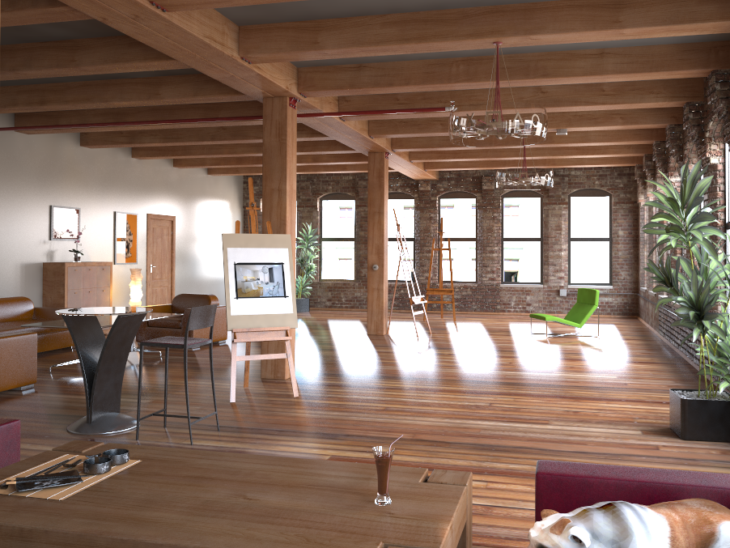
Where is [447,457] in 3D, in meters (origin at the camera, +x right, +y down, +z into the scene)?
(0.56, 1.24, 4.89)

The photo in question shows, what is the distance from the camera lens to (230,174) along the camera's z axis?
631 inches

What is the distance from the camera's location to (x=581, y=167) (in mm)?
14215

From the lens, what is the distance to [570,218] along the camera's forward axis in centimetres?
1603

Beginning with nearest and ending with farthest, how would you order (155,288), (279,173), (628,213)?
(279,173), (155,288), (628,213)

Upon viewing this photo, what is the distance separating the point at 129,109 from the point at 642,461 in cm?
807

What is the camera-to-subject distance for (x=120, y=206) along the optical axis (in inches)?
511

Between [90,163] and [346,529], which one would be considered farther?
[90,163]

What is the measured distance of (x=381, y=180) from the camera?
39.4ft

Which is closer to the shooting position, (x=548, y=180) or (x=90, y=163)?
(x=548, y=180)

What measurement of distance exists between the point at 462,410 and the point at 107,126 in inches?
262

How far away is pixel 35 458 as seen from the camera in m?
2.93

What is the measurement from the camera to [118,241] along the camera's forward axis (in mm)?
12933

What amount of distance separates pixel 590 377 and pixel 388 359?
2.58 meters

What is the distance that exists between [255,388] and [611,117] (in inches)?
236

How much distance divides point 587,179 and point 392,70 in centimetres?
949

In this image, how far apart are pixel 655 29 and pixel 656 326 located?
8.13m

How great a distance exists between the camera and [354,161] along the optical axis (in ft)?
44.8

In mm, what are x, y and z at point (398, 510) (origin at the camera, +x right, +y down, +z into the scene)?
(109, 760, 2344)

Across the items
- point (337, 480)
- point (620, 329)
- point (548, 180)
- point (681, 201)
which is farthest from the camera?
point (620, 329)

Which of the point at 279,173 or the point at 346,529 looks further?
the point at 279,173

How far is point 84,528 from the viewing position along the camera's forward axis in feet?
7.22

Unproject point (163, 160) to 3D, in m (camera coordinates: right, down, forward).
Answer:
(-4.03, -2.27, 14.35)
